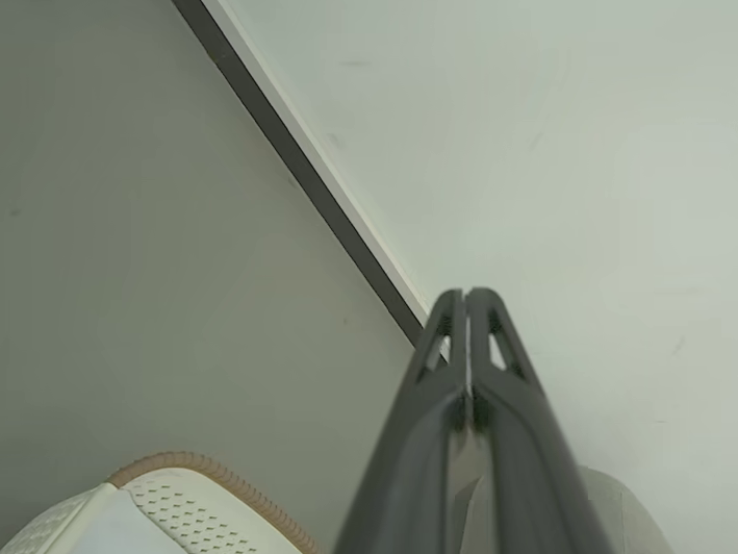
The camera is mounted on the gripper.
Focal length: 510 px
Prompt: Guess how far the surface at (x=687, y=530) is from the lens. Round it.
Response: The surface at (x=687, y=530) sits about 100cm away.

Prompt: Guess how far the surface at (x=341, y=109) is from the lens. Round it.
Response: The surface at (x=341, y=109) sits about 74cm away.

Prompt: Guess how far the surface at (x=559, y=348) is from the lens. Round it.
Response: The surface at (x=559, y=348) sits about 84cm away.

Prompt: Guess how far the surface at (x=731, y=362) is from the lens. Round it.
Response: The surface at (x=731, y=362) sits about 75cm away.

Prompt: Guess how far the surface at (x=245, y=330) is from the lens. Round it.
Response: The surface at (x=245, y=330) sits about 66cm away.

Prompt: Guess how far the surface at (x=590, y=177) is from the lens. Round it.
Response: The surface at (x=590, y=177) sits about 67cm away.

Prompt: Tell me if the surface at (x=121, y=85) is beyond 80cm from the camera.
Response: no

